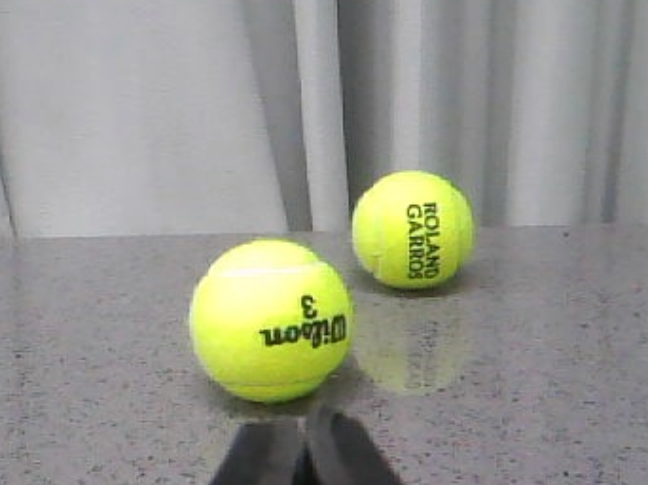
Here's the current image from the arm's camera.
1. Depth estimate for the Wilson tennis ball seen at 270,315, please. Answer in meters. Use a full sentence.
From the lens, the Wilson tennis ball seen at 270,315 is about 0.363 m away.
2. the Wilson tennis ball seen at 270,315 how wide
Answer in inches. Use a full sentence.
A gripper closing on the Wilson tennis ball seen at 270,315 needs an opening of about 2.6 in.
